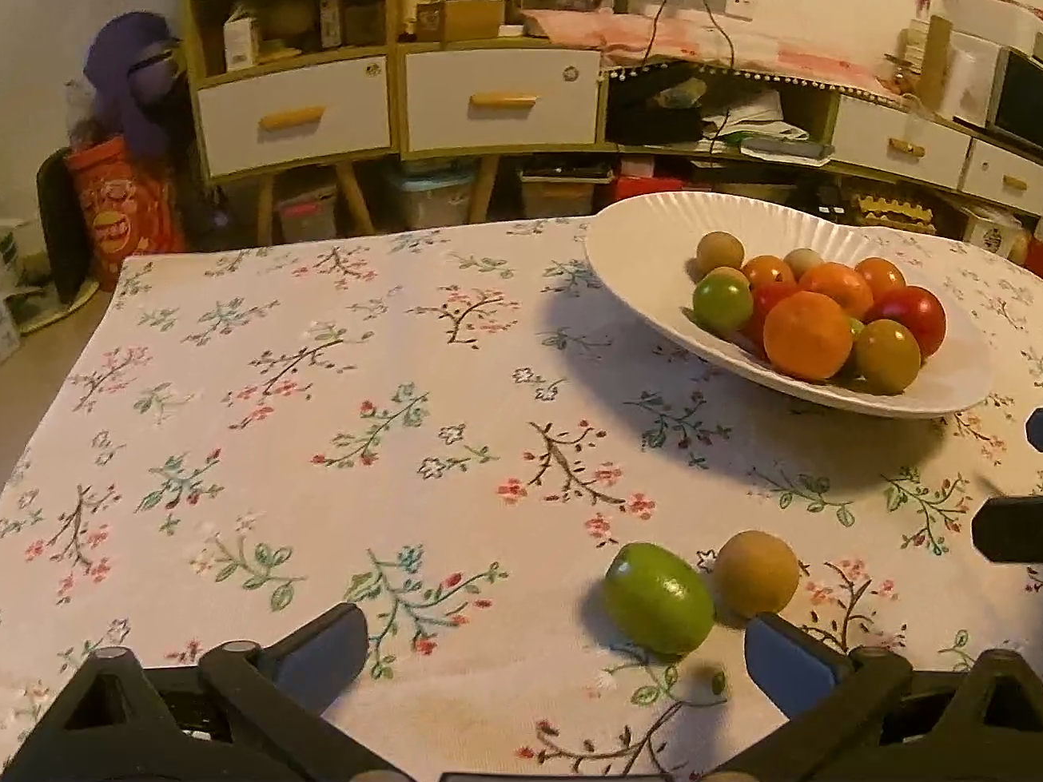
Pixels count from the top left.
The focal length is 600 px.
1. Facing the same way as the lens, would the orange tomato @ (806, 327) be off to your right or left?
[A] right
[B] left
A
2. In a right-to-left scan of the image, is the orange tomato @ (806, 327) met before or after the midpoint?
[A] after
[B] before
B
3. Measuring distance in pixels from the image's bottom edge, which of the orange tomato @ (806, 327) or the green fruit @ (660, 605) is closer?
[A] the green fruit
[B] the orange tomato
A
